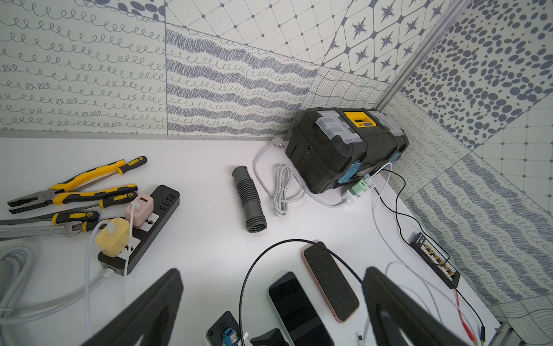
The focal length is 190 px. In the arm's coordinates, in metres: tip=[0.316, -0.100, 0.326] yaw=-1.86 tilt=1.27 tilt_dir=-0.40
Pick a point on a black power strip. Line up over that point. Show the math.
Black power strip: at (166, 197)
Where the gripper would land: (218, 333)
Offset right in the image ≈ -0.137 m
Offset up in the image ≈ 0.215 m
Image right, in the arm's axes = (cos(yaw), sin(yaw)) = (cos(-1.86), sin(-1.86)) = (-0.285, -0.958)
Image up, in the arm's axes = (-sin(yaw), cos(yaw)) = (0.958, -0.285)
Move = offset right · image right + offset up · image up = -0.137 · (-0.285, -0.958) + 0.215 · (0.958, -0.285) = (0.245, 0.070) m
Goal = tip + move = (0.316, -0.100) + (0.245, 0.070) = (0.561, -0.030) m
Distance to move = √(0.245² + 0.070²) = 0.255 m
Lined up already (within 0.02 m)? 0.255 ≥ 0.02, so no
